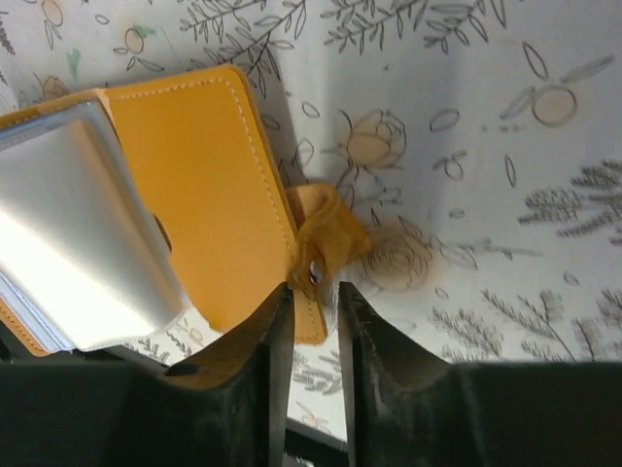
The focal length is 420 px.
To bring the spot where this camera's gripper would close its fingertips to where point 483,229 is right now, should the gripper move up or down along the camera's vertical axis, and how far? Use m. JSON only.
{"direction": "up", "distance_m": 0.021}

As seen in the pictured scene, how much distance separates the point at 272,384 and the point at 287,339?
0.036 metres

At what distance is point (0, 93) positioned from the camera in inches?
7.65

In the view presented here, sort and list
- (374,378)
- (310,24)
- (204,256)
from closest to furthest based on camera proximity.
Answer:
(374,378) → (310,24) → (204,256)

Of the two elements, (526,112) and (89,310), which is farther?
(89,310)

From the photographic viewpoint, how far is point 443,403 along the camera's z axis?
41mm

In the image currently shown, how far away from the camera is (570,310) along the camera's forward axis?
119mm

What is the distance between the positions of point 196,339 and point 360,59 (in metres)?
0.166

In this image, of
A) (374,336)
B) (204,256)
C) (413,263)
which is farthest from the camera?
(204,256)

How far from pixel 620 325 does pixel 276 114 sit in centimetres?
11.7

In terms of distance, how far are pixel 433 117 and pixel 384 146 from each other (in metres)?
0.016

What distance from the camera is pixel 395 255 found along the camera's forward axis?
138 mm

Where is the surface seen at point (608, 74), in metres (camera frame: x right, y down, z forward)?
(0.065, -0.035, 0.090)

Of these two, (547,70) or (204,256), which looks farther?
(204,256)

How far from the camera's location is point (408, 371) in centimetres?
7.1

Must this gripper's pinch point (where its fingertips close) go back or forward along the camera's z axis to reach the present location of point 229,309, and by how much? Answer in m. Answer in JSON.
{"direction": "forward", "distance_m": 0.031}

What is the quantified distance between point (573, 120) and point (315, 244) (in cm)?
8.0

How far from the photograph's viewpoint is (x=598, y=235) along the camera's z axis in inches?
4.18

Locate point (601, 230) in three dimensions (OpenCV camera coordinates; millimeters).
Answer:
(74, -1, 105)

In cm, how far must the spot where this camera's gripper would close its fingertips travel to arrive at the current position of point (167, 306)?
7.1

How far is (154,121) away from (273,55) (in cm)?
4.8

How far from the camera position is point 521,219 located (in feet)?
0.372

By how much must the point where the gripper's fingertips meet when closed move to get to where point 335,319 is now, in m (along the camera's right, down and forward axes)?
(0.008, 0.014, 0.017)

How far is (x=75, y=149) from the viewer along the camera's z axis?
145mm

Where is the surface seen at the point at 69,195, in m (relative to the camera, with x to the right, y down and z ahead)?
(-0.085, -0.013, 0.148)

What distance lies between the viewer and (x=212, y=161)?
0.141 metres

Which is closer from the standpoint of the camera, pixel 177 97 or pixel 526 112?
pixel 526 112
